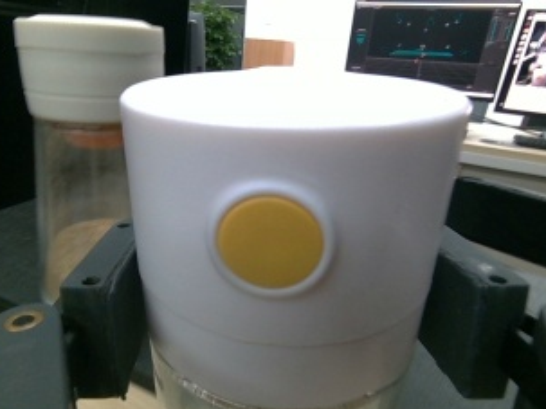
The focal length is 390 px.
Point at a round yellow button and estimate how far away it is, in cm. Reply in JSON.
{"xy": [269, 236], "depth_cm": 5.9}
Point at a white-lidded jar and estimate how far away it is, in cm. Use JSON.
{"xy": [87, 54], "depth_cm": 13.2}
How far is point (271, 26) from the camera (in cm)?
394.0
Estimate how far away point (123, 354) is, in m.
0.078
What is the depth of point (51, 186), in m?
0.152
